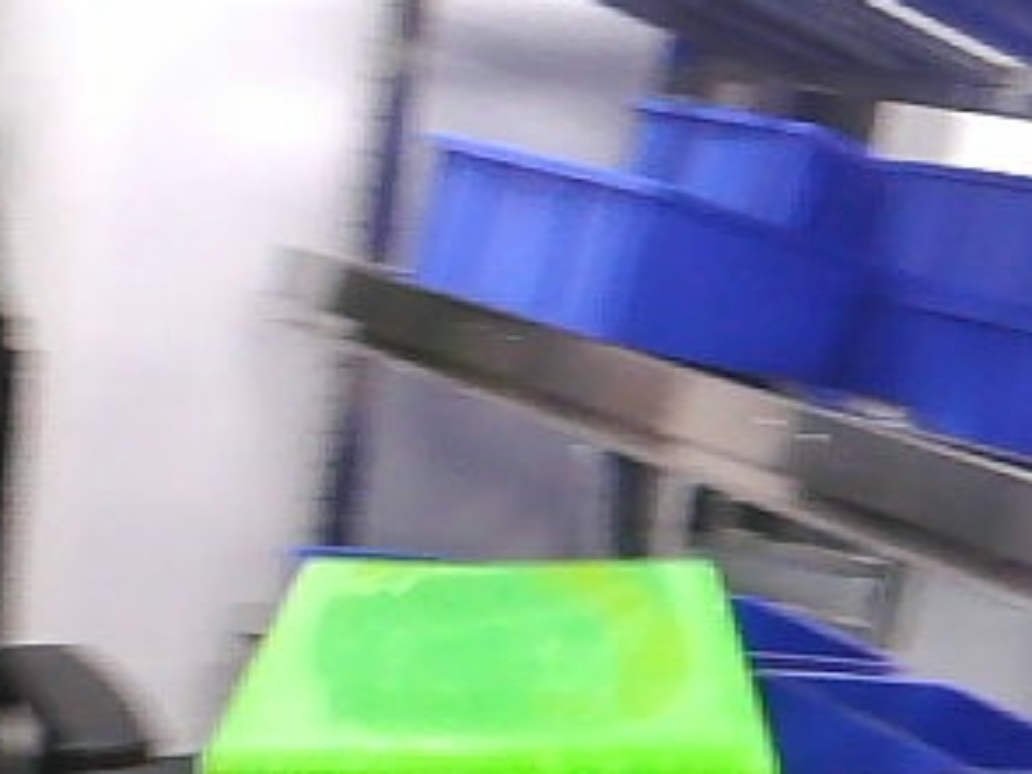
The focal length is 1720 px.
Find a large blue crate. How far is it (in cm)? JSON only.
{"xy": [627, 260], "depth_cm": 176.8}
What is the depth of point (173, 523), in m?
2.319
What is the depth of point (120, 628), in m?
2.325
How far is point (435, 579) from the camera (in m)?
0.118
